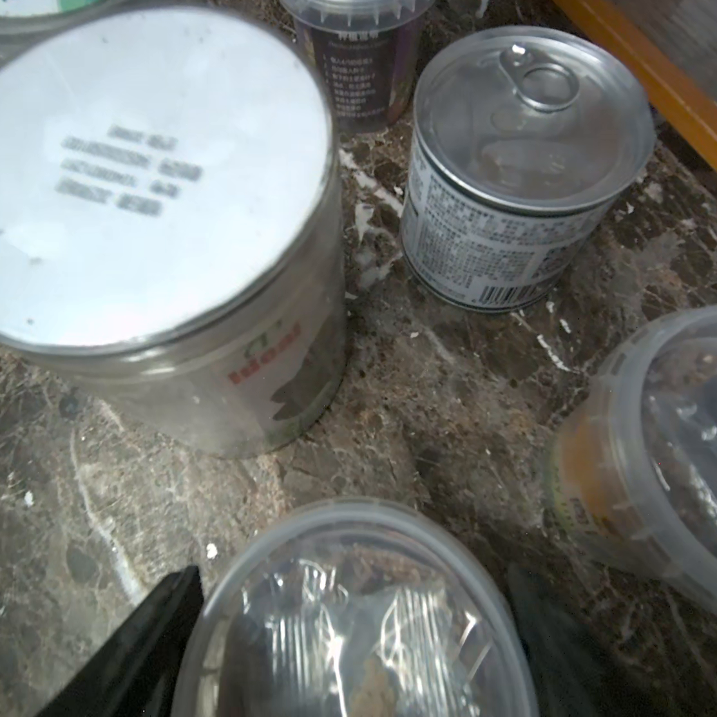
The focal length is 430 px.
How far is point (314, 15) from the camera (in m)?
0.167
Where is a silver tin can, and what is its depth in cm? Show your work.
Position in the image: (127, 208)
Edges: (69, 379), (269, 30)
Size in the image = √((269 − 69)² + (379 − 30)²) = 402 px
Physical size ≈ 8.2 cm
Depth = focal length × physical size / size in the image = 430 × 8.2 / 402 = 8.8 cm
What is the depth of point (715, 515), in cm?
9.4
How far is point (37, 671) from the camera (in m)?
0.138
